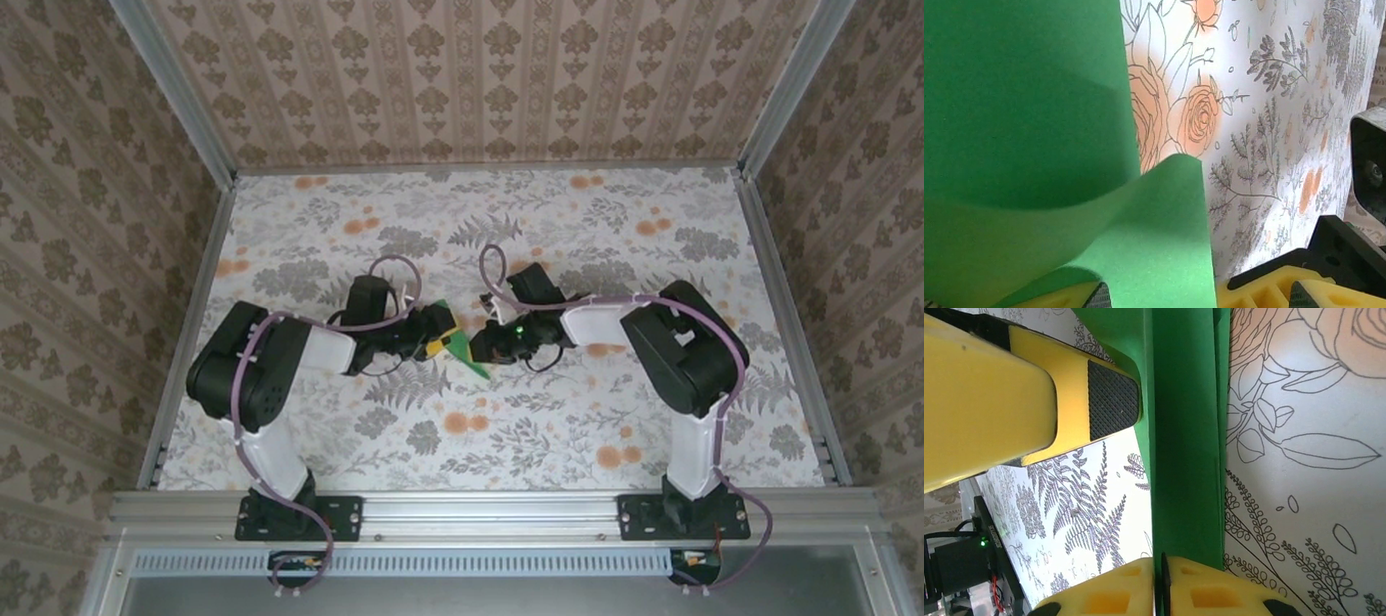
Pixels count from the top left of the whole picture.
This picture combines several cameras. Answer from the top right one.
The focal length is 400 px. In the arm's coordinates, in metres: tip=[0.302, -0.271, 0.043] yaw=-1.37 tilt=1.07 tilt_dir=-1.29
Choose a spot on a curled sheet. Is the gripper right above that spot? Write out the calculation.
Curled sheet: pixel (994, 91)
Where the gripper would land: (1166, 286)
Offset right in the image: about -0.026 m
Offset up in the image: about 0.053 m
Image right, in the arm's axes = (cos(yaw), sin(yaw)) = (cos(-1.37), sin(-1.37)) = (0.199, -0.980)
Image up, in the arm's axes = (-sin(yaw), cos(yaw)) = (0.980, 0.199)
Move = offset right * image right + offset up * image up = -0.026 * (0.199, -0.980) + 0.053 * (0.980, 0.199) = (0.047, 0.036) m
Target = tip + move = (0.302, -0.271) + (0.047, 0.036) = (0.349, -0.235) m
Distance to move = sqrt(0.047^2 + 0.036^2) = 0.059 m
Lined up (within 0.02 m)? 0.059 >= 0.02, so no
